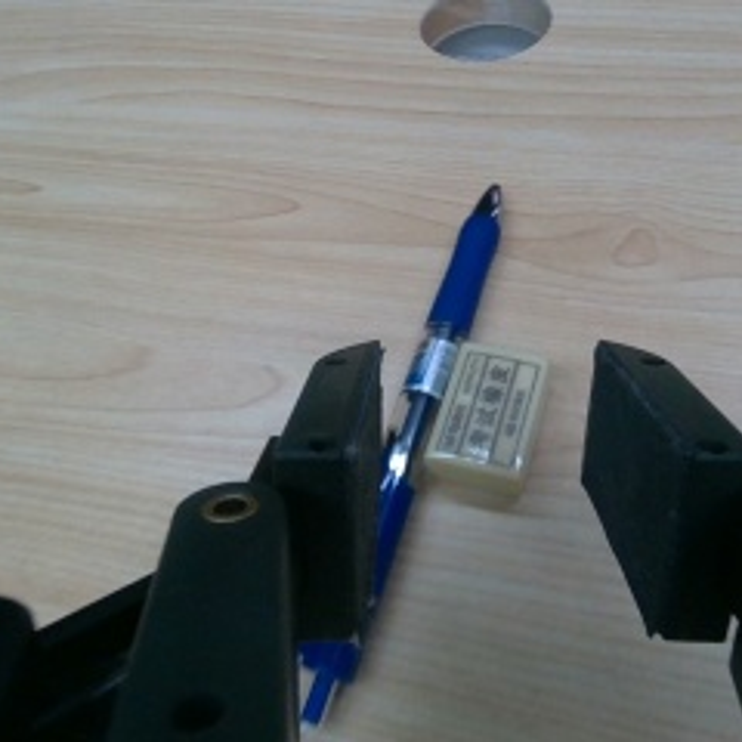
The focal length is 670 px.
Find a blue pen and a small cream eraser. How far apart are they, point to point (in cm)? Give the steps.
Blue pen: pixel (332, 656), depth ≈ 13.5 cm
Small cream eraser: pixel (486, 425), depth ≈ 15.2 cm
Gap across the image ≈ 5.6 cm
Depth gap = 15.2 - 13.5 = 1.7 cm
Straight-line distance = √(gap across the image² + depth gap²) = √(5.6² + 1.7²) = 5.9 cm
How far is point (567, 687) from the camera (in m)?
0.134
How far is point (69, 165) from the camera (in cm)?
24.0
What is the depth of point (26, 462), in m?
0.177
